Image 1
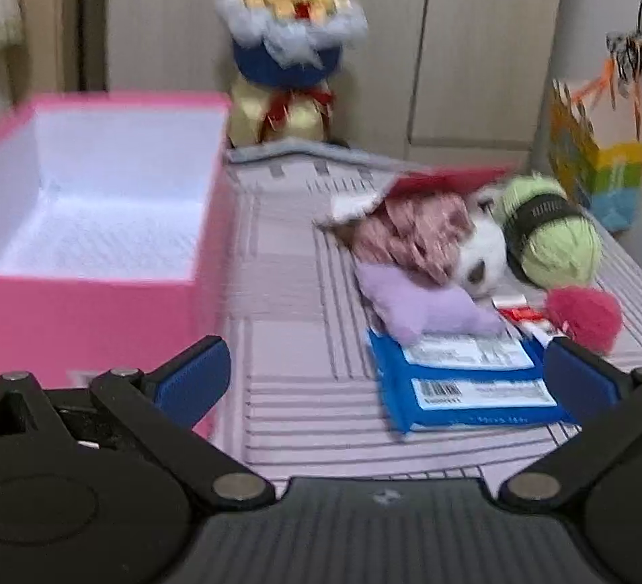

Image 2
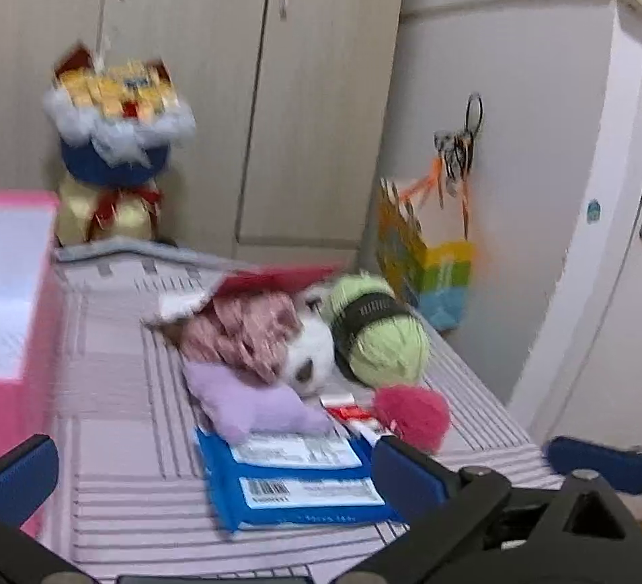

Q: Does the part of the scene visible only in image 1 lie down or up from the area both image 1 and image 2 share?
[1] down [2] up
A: [1]
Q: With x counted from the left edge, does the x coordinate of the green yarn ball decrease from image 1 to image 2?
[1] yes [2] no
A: [1]
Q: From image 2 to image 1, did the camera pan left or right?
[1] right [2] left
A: [2]
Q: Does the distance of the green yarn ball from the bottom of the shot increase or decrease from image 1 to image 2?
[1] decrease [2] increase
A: [1]
